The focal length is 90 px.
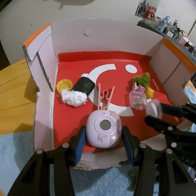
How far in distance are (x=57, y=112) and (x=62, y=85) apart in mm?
52

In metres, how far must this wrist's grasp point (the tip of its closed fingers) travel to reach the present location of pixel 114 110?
0.04

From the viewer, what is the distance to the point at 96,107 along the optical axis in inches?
5.91

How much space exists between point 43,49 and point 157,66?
0.889 ft

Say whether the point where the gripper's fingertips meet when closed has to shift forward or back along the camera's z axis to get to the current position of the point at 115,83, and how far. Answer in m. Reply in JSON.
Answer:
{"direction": "forward", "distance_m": 0.056}

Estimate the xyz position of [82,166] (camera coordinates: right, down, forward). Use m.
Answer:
(-0.022, 0.086, 0.092)

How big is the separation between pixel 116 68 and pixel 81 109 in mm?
127

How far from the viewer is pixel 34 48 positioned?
78 mm

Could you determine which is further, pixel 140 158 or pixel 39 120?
pixel 39 120

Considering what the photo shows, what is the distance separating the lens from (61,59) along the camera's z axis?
0.18m

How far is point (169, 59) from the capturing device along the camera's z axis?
0.553 feet

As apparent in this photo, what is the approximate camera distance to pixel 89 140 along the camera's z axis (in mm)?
99

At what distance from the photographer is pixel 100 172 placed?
9.9cm

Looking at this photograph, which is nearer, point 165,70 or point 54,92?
point 54,92

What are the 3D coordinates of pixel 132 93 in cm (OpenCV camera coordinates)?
(6.4, -0.9, 16.2)

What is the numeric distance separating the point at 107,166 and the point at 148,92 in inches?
5.91

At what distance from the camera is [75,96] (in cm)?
13.7

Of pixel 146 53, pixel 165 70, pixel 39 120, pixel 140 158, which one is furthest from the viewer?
pixel 146 53

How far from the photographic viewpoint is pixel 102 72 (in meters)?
0.20

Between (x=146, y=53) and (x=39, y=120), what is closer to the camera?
(x=39, y=120)

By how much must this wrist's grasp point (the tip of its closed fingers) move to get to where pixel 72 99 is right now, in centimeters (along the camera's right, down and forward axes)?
(-4.6, -4.2, 0.7)

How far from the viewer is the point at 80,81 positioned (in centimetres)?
15.6

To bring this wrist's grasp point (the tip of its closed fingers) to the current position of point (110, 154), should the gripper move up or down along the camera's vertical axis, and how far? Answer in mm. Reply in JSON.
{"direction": "down", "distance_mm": 33}

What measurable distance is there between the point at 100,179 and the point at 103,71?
20.2 cm

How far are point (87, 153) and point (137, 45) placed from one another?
25.2 cm

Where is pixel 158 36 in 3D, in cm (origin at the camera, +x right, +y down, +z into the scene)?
(15.3, -16.8, 16.4)

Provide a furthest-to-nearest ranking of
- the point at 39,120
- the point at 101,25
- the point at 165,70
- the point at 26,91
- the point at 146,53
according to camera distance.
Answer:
the point at 146,53
the point at 165,70
the point at 26,91
the point at 101,25
the point at 39,120
